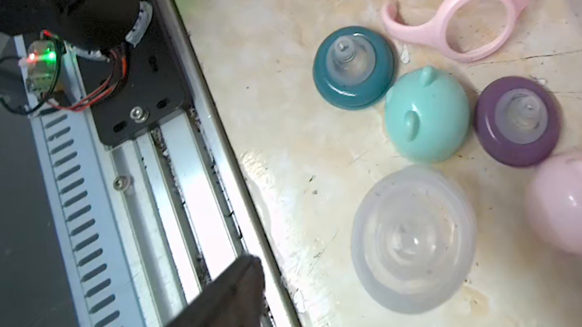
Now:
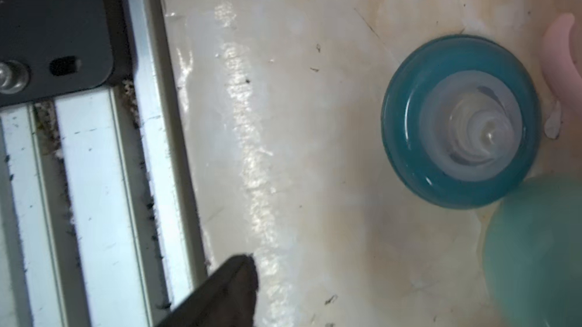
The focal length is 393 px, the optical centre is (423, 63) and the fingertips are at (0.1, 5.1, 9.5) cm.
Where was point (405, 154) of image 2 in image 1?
[329, 91]
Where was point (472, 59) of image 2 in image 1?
[344, 33]
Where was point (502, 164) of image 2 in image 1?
[369, 72]
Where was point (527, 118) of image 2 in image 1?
[380, 50]
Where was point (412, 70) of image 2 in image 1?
[319, 49]
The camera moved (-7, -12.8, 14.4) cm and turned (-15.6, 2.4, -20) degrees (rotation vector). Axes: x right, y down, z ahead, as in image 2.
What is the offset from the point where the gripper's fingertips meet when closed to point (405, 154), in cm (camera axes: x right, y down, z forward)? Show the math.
In image 1: (329, 91)
Lens distortion: small
Without the rotation = (329, 91) rotated by (15.6, -2.4, 20) degrees = (324, -54)
Shift in y = -54 - 154 = -208 px
Pixels from centre = -54 - 63 = -117 px
Depth = (focal length * move down - pixels from centre * move ahead) / shift = (393 * (-12.8) - (-117) * 14.4) / (-208) = (-5030.4 - (-1684.8)) / (-208) = -3345.6 / (-208) = 16.1 cm
Right of the camera: about -0.8 cm
Down from the camera: about 3.5 cm
Offset = (right, down, depth) - fingertips = (-0.8, 3.5, 16.1) - (0.1, 5.1, 9.5) = (-0.9, -1.6, 6.6) cm
Would the fingertips close on that exact spot? no
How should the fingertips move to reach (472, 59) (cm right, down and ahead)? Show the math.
In image 1: (344, 33)
Lens distortion: small
Without the rotation = (344, 33) rotated by (15.6, -2.4, 20) degrees = (357, -110)
Shift in y = -110 - 59 = -169 px
Pixels from centre = -110 - 63 = -173 px
Depth = (focal length * move down - pixels from centre * move ahead) / shift = (393 * (-12.8) - (-173) * 14.4) / (-169) = (-5030.4 - (-2491.2)) / (-169) = -2539.2 / (-169) = 15.0 cm
Right of the camera = (x - centre x) * depth / focal length = (472 - 423) * 15.0 / 393 = 1.9 cm
Down from the camera = (y - centre y) * depth / focal length = (59 - 63) * 15.0 / 393 = -0.2 cm
Offset = (right, down, depth) - fingertips = (1.9, -0.2, 15.0) - (0.1, 5.1, 9.5) = (1.8, -5.3, 5.5) cm
Would the fingertips close on that exact spot? no
